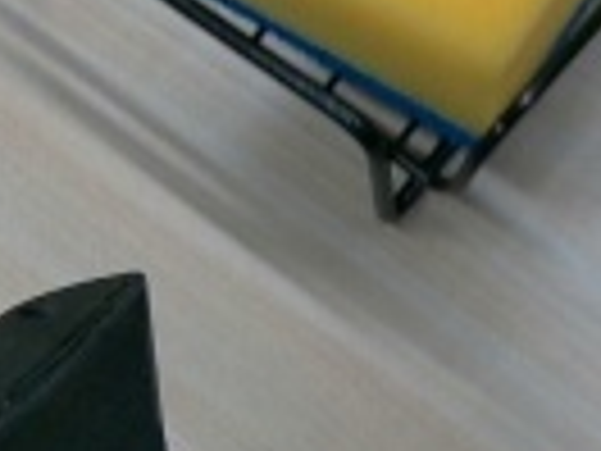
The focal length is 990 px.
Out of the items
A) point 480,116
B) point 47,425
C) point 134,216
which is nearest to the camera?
point 47,425

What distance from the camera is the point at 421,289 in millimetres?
211

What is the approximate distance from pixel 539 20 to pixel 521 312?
0.232ft

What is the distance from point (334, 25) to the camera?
0.562 ft

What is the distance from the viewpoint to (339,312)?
8.32 inches

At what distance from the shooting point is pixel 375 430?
0.201 meters

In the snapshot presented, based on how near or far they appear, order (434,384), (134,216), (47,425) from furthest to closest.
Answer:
(134,216), (434,384), (47,425)

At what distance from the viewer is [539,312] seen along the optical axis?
8.08 inches

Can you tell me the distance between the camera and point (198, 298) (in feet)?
0.711

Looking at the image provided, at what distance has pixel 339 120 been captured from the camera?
18.1cm

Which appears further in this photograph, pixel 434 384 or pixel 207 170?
pixel 207 170

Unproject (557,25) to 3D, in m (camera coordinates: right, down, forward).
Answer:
(0.043, -0.034, 0.164)

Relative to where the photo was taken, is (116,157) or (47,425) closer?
(47,425)

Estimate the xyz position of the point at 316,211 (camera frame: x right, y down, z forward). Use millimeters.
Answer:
(4, -3, 221)

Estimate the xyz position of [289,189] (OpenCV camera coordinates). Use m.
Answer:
(-0.002, -0.008, 0.224)

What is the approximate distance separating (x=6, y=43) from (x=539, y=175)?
126 mm

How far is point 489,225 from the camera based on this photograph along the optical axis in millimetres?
214

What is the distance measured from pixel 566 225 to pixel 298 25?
0.076 m

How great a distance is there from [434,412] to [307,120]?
7.3 centimetres

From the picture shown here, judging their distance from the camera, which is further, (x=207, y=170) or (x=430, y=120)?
(x=207, y=170)

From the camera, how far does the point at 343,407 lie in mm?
204
